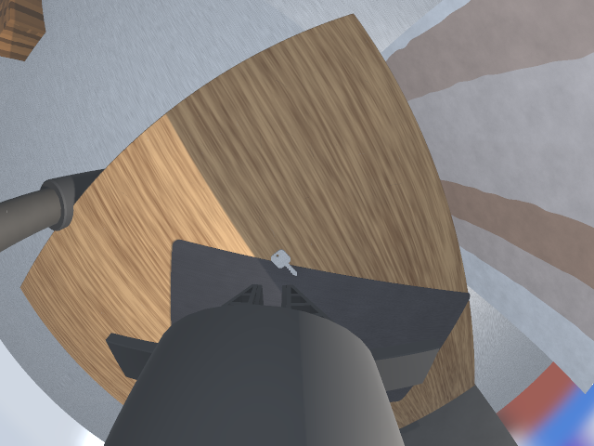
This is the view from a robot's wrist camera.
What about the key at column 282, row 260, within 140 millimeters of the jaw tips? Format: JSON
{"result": false}
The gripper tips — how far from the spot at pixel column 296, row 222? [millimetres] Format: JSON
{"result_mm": 194}
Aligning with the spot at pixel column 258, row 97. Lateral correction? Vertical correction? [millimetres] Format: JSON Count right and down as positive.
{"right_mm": -29, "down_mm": -147}
